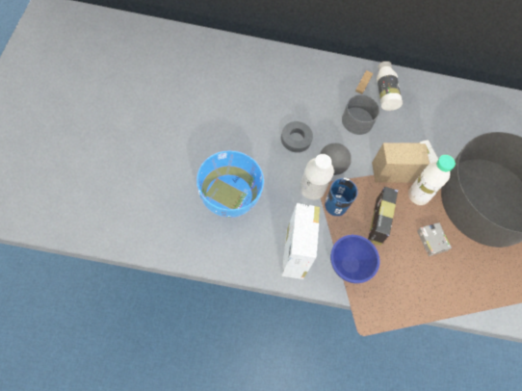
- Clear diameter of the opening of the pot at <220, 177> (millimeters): 122
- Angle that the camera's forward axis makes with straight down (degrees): 26
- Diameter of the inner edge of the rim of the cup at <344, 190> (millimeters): 50
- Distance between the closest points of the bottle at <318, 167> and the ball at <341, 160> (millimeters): 7
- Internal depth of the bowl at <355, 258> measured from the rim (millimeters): 36
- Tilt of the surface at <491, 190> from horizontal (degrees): 0
